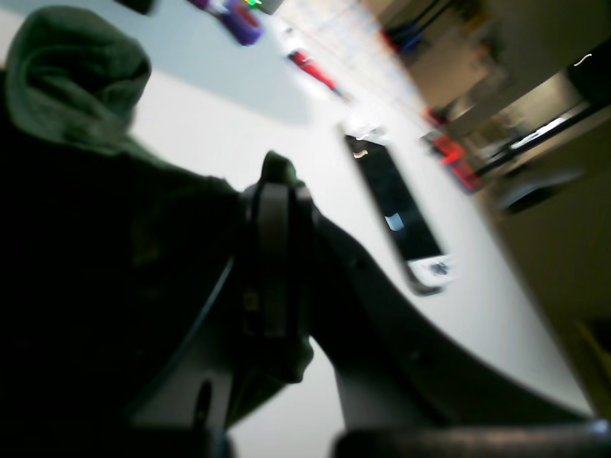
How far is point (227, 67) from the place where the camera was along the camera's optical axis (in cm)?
36.6

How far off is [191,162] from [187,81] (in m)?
0.093

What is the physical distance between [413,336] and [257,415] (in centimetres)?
16.7

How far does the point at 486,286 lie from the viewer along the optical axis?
597 millimetres

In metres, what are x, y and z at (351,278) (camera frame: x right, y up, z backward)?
(0.010, -0.011, -0.076)

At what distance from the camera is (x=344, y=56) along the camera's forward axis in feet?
2.362

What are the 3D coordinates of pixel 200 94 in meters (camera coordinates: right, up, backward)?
(-0.094, 0.120, -0.306)

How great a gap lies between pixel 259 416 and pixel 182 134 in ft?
0.669

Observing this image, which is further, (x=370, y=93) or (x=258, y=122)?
(x=370, y=93)

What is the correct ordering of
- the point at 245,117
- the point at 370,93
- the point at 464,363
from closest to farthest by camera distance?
1. the point at 464,363
2. the point at 245,117
3. the point at 370,93

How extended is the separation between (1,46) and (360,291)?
0.829ft

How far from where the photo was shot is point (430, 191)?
642 millimetres

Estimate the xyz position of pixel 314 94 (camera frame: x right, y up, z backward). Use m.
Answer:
(0.012, 0.193, -0.502)

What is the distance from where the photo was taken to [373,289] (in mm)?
74

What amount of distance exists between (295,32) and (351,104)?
15.4 centimetres

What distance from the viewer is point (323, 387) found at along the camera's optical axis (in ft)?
0.806

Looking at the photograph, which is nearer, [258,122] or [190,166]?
[190,166]

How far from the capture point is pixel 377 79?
2.689ft

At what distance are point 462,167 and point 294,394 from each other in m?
0.816

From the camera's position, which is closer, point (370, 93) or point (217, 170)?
point (217, 170)

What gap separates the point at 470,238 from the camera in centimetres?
67.2

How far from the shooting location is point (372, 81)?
2.570ft

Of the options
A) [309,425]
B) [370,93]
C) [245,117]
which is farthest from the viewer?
[370,93]
